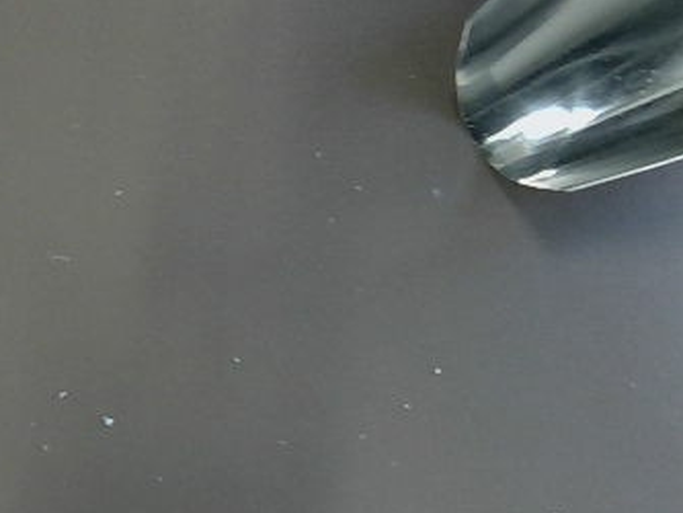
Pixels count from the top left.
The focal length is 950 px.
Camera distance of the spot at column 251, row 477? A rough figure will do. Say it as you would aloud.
thirty-four centimetres
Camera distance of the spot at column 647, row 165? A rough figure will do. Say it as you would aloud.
thirty-three centimetres
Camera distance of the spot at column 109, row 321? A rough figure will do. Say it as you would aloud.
thirty-four centimetres
